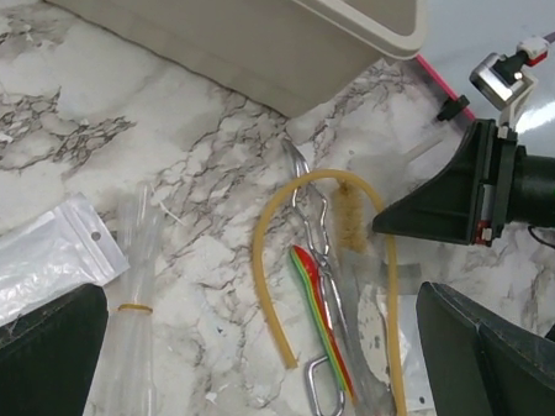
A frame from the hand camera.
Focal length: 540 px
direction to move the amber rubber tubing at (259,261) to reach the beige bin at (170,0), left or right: left
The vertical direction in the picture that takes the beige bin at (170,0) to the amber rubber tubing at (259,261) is down.
